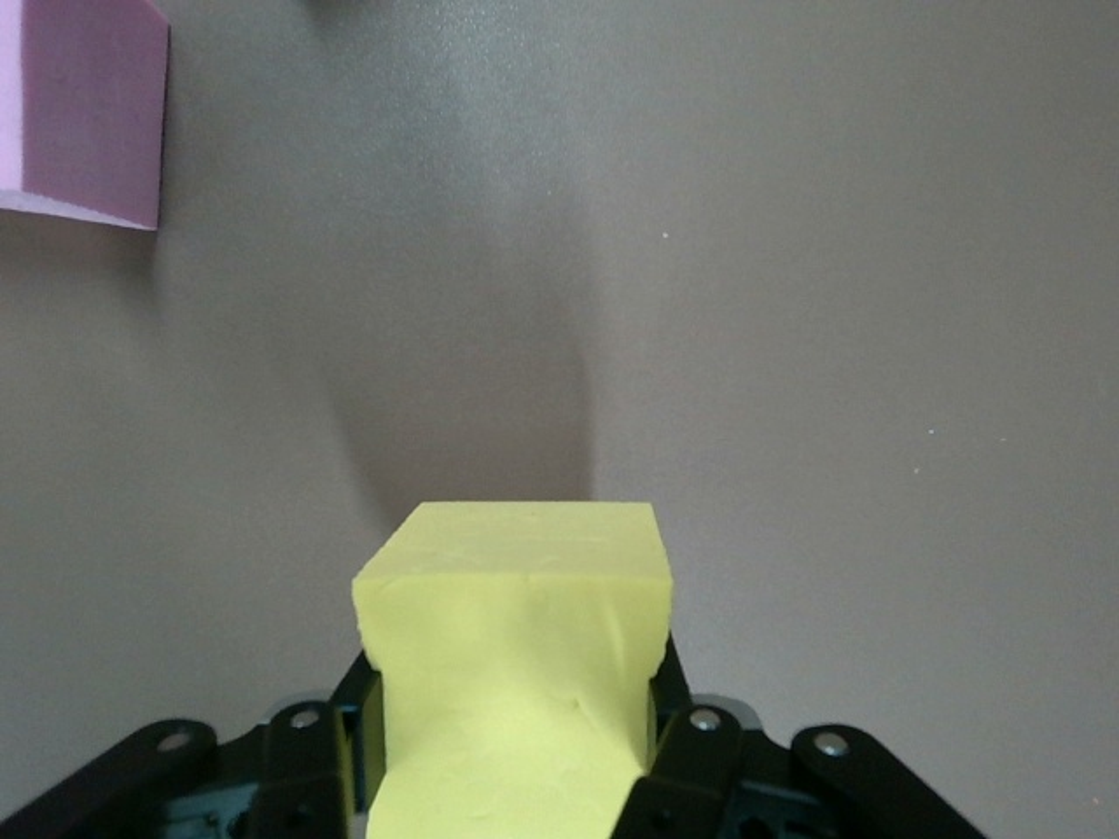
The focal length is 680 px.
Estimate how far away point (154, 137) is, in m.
0.20
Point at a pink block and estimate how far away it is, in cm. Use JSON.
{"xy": [83, 62], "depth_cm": 16.2}
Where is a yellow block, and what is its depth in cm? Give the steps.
Position in the image: (514, 619)
Edge pixels: (382, 670), (654, 670)
Span in the image = 654 - 382 = 272 px
Physical span ≈ 5.5 cm
Distance = focal length × physical span / span in the image = 680 × 5.5 / 272 = 13.8 cm
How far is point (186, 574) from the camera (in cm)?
22.4
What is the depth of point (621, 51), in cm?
21.2
